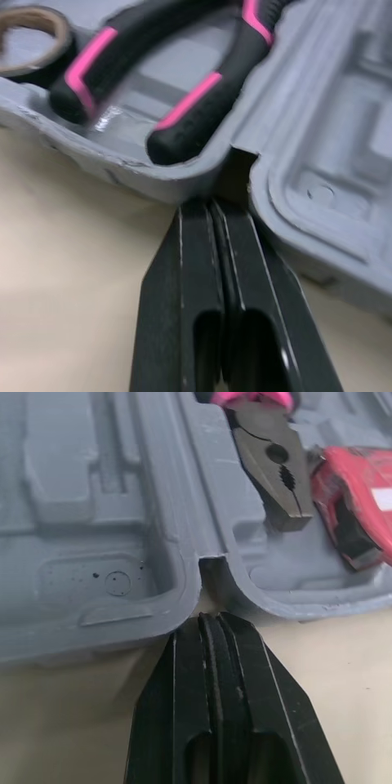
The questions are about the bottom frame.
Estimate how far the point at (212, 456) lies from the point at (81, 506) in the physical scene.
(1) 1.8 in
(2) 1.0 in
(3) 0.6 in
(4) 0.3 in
1

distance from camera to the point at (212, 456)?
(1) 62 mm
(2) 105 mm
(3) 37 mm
2

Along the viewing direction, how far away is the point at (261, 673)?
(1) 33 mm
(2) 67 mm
2

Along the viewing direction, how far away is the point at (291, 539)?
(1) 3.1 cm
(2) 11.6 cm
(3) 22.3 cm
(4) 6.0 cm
2

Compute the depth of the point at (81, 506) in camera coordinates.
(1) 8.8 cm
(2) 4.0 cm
1

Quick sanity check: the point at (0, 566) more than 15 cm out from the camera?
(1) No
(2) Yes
1

